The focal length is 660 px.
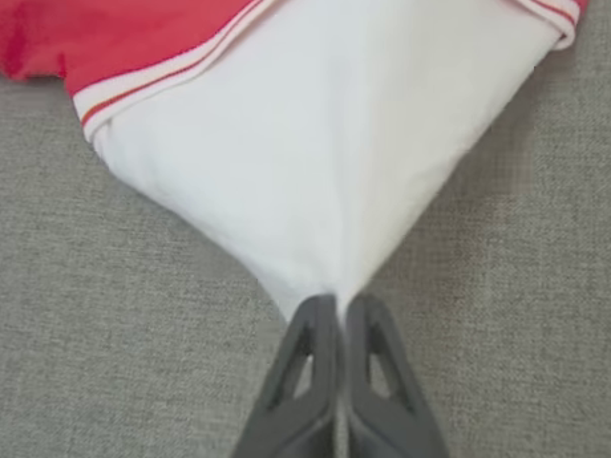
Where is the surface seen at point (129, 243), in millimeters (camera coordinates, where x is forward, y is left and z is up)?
(193, 50, -4)

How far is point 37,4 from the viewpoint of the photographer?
234mm

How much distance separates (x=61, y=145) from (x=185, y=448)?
11.2 cm

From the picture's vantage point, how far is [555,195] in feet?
0.513

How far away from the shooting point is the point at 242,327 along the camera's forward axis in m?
0.168

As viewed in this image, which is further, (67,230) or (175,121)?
(67,230)

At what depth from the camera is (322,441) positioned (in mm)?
77

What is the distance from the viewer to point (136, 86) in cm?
19.3

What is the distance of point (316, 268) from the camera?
0.393 feet

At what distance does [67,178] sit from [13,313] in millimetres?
45

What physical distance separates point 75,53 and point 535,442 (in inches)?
7.29

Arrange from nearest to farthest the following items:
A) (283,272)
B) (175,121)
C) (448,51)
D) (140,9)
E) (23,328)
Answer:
(283,272) < (448,51) < (175,121) < (23,328) < (140,9)

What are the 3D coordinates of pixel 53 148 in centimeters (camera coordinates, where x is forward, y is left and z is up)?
(22.1, 8.2, 2.6)

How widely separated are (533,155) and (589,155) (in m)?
0.014

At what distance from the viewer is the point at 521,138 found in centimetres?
16.7

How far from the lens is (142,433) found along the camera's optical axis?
0.549 feet

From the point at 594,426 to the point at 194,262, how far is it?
0.357 feet

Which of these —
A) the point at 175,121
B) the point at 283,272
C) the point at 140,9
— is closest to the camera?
the point at 283,272

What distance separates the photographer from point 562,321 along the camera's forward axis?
5.62 inches

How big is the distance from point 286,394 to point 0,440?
0.433 feet

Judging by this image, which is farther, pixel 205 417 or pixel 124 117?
pixel 124 117

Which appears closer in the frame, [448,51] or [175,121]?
[448,51]

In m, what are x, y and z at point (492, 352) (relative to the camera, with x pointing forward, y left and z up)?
(0.145, -0.042, -0.028)
